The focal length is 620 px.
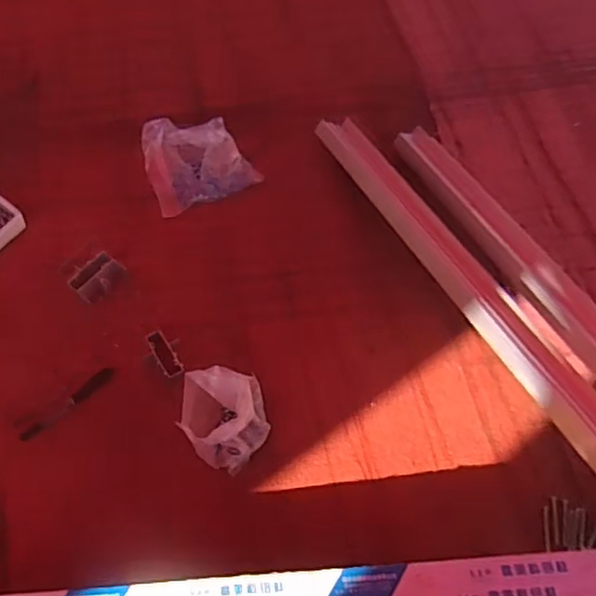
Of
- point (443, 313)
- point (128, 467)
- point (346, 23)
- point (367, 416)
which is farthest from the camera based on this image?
point (346, 23)

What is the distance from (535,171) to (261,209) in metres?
0.41

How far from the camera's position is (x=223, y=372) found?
0.71 metres

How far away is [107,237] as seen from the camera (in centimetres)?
84.7

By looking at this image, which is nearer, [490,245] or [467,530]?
[467,530]

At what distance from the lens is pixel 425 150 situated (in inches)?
37.09

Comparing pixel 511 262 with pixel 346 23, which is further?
pixel 346 23

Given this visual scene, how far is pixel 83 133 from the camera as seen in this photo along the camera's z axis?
948 mm

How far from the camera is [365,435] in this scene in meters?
0.74

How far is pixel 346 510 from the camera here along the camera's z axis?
69.2 cm

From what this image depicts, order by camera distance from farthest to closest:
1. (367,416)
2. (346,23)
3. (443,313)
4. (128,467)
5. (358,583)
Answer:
(346,23) > (443,313) > (367,416) > (128,467) > (358,583)

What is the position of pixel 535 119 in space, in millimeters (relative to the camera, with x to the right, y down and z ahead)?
(353, -272, 1056)

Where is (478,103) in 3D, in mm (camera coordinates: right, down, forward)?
(264, -295, 1035)

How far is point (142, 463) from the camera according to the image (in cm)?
66.0

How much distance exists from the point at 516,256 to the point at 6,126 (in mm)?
746

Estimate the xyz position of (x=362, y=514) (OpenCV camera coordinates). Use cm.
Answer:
(6.5, 23.6, 69.2)

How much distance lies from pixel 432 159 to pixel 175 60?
0.47 metres

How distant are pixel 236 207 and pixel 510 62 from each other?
527 mm

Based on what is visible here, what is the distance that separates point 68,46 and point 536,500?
0.96 m

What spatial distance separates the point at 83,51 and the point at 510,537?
0.95 m

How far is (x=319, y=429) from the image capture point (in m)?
0.74

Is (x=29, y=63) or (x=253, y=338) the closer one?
(x=253, y=338)

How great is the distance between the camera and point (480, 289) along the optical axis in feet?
2.41
